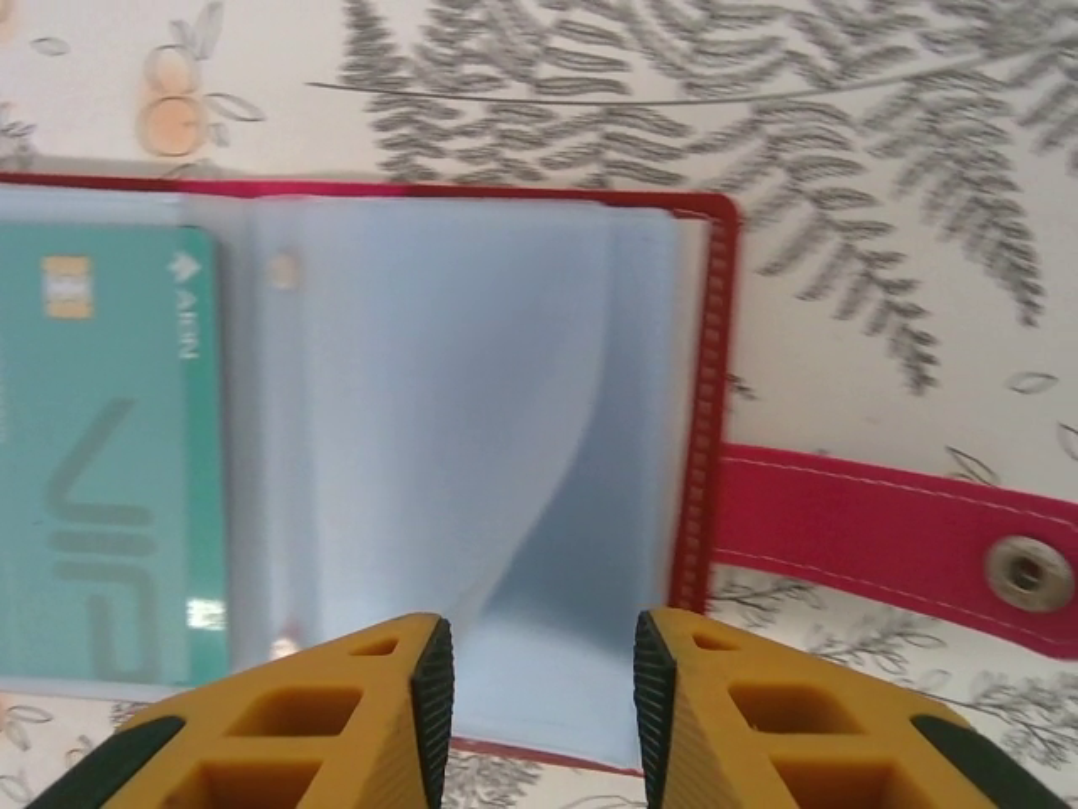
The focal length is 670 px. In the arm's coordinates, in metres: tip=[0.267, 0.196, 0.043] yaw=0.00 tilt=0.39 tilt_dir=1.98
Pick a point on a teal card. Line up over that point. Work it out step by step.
Teal card: pixel (101, 455)
Where the gripper would land: (568, 575)
Offset right in the image: about -0.087 m
Offset up in the image: about 0.021 m
Image right, in the arm's axes = (cos(yaw), sin(yaw)) = (cos(0.00), sin(0.00)) = (1.000, 0.000)
Image up, in the arm's axes = (-sin(yaw), cos(yaw)) = (0.000, 1.000)
Move = offset right * image right + offset up * image up = -0.087 * (1.000, 0.000) + 0.021 * (0.000, 1.000) = (-0.087, 0.021) m
New position = tip + move = (0.267, 0.196) + (-0.087, 0.021) = (0.180, 0.217) m
Distance to move = sqrt((-0.087)^2 + 0.021^2) = 0.089 m
Lined up to begin with (within 0.02 m)? 0.089 >= 0.02, so no
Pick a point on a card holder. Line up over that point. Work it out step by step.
Card holder: pixel (716, 388)
Where the gripper would land: (568, 575)
Offset right in the image: about 0.025 m
Offset up in the image: about 0.034 m
Image right, in the arm's axes = (cos(yaw), sin(yaw)) = (cos(0.00), sin(0.00)) = (1.000, 0.000)
Image up, in the arm's axes = (-sin(yaw), cos(yaw)) = (0.000, 1.000)
Move = offset right * image right + offset up * image up = 0.025 * (1.000, 0.000) + 0.034 * (0.000, 1.000) = (0.025, 0.034) m
New position = tip + move = (0.267, 0.196) + (0.025, 0.034) = (0.292, 0.230) m
Distance to move = sqrt(0.025^2 + 0.034^2) = 0.042 m
Lined up to begin with (within 0.02 m)? 0.042 >= 0.02, so no
